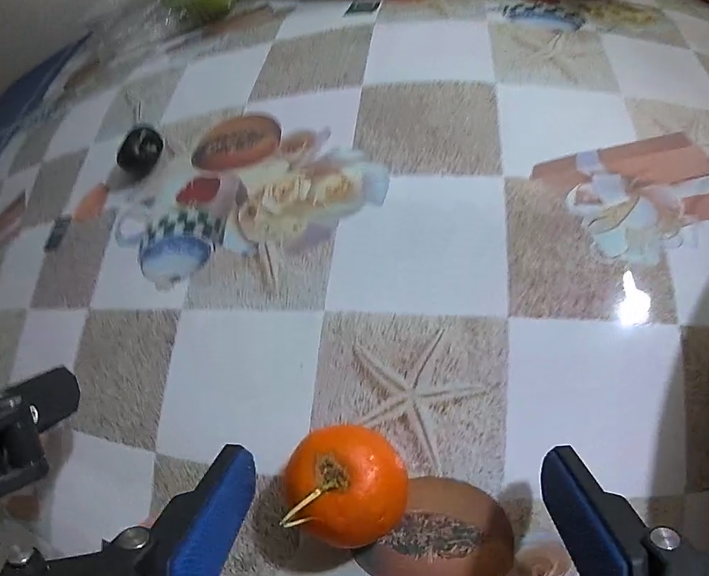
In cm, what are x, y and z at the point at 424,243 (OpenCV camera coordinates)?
(2.6, -1.7, 16.3)

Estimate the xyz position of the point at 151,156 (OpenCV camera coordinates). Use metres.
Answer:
(-0.115, -0.076, 0.218)

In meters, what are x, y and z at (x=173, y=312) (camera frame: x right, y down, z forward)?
(-0.081, 0.009, 0.180)

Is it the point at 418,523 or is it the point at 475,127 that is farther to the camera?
the point at 475,127

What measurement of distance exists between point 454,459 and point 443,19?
0.789 ft

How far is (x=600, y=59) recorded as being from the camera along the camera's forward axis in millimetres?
186

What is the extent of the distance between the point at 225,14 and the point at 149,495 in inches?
13.71

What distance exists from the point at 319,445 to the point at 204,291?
0.096m

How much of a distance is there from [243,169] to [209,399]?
11.2 cm

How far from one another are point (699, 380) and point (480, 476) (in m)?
0.089

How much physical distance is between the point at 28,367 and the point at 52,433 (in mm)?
50

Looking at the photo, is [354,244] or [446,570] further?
[354,244]

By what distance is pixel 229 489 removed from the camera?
0.092m

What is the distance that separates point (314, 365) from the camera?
0.504 ft

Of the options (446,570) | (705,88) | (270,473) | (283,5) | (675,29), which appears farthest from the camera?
(283,5)

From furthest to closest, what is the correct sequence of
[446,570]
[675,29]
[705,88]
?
[675,29] > [705,88] > [446,570]

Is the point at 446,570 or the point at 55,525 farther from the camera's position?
the point at 55,525

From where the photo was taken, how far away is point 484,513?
0.388 feet

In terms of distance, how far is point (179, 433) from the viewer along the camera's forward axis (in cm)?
15.5

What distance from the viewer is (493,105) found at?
18.5 centimetres

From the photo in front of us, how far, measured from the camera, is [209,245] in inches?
7.45

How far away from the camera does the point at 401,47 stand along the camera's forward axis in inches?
8.53

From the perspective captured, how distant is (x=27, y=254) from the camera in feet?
0.777
